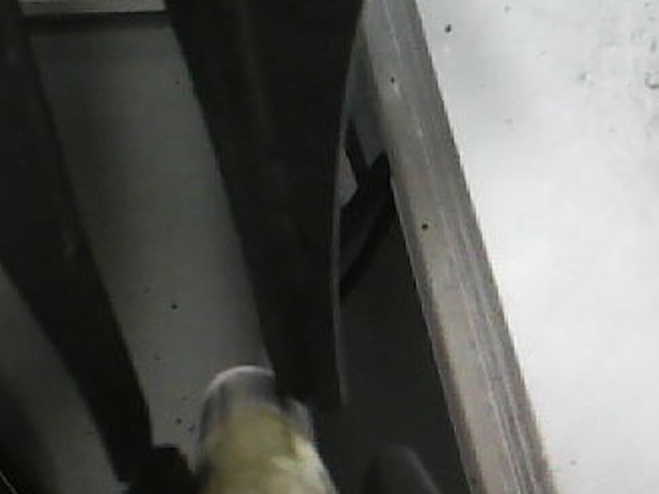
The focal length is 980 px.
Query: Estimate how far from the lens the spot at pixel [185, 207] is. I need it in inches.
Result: About 48.7 inches.
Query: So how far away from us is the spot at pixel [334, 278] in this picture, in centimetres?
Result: The depth is 12.9 centimetres.
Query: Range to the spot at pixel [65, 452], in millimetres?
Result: 1107 millimetres.
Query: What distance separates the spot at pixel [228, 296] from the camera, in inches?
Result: Its depth is about 47.1 inches.
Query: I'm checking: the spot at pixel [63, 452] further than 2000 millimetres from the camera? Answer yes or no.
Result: No
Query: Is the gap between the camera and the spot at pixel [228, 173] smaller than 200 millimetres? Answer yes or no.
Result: Yes
